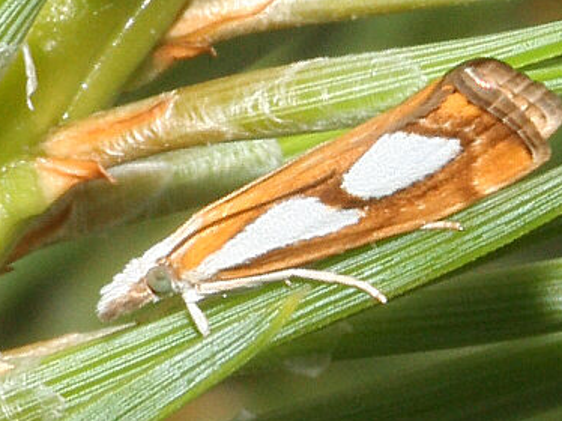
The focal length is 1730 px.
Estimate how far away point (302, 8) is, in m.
0.039
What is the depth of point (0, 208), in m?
0.037
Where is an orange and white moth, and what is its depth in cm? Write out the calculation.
Location: (355, 190)
Endpoints: (98, 311), (558, 99)
Apparent size = sqrt((558 - 98)**2 + (311 - 99)**2) = 507 px
True size ~ 1.2 cm
Distance = focal length * true size / apparent size = 1730 * 1.2 / 507 = 4.1 cm
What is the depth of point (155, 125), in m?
0.037
